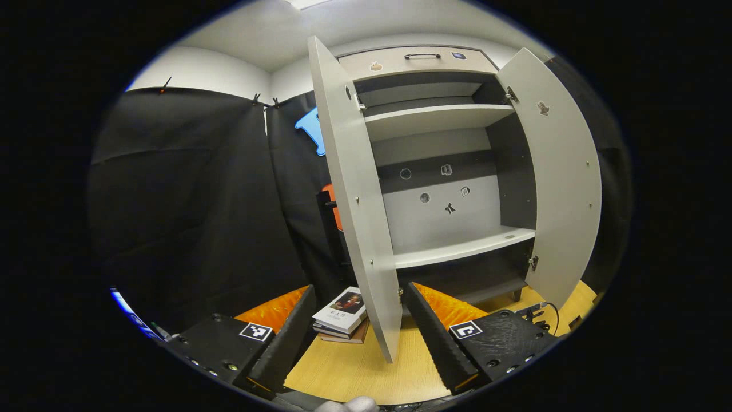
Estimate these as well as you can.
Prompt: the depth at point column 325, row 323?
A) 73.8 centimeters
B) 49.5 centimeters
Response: B

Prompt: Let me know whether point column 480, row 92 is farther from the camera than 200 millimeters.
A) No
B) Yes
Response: B

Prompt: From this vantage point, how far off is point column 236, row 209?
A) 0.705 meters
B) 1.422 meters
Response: A

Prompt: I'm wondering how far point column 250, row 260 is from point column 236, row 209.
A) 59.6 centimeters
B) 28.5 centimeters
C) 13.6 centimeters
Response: B

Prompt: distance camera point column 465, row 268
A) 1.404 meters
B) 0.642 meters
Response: B

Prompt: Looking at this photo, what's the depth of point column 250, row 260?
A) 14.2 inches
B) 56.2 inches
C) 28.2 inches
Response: C

